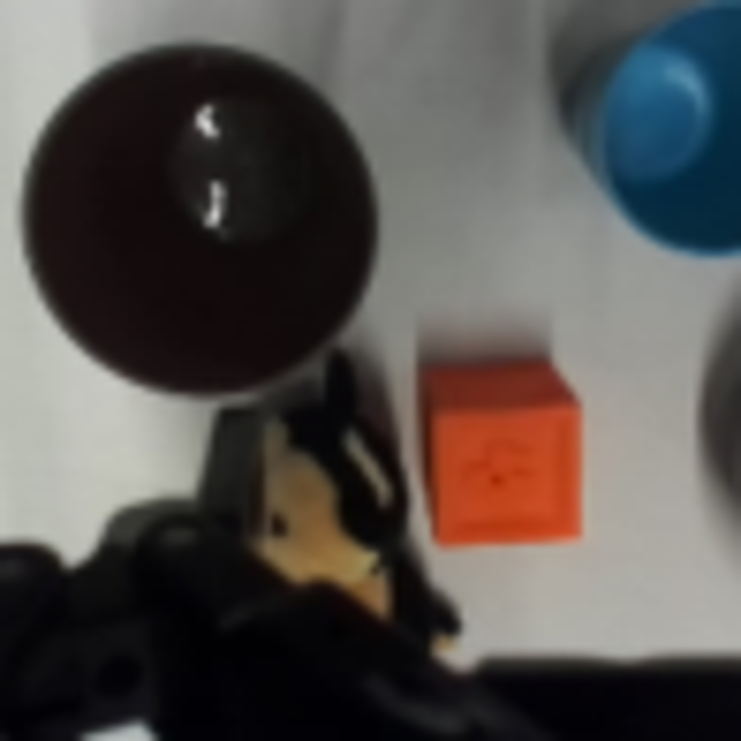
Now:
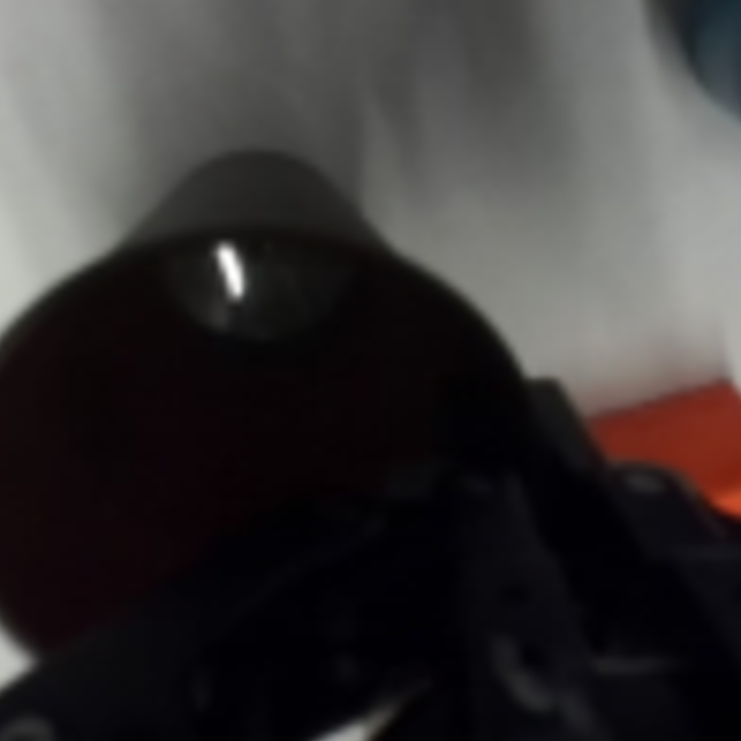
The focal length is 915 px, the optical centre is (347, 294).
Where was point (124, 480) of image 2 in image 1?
[122, 282]
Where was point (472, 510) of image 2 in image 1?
on the gripper
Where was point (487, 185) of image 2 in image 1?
[412, 173]
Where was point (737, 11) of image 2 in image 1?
[591, 88]
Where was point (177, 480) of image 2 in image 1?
[154, 299]
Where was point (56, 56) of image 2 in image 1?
[139, 6]
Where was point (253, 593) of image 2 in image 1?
on the gripper
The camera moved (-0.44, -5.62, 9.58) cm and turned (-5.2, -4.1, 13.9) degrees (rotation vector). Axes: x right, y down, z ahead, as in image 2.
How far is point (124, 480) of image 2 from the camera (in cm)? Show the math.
In image 1: (122, 282)
Lens distortion: small
Corrected for the turn = (122, 282) rotated by (5.2, 4.1, -13.9) degrees = (183, 246)
Shift in y = 246 - 480 = -234 px
Pixels from centre = 246 - 294 = -48 px
Depth = (focal length × move down - pixels from centre × move ahead) / shift = (915 × (-5.62) - (-48) × 9.58) / (-234) = (-5142.3 - (-459.84)) / (-234) = -4682.46 / (-234) = 20.0 cm
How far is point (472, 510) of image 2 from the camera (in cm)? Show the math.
In image 1: it moves with the camera, so can't triangulate
Estimated depth ≈ 11.5 cm
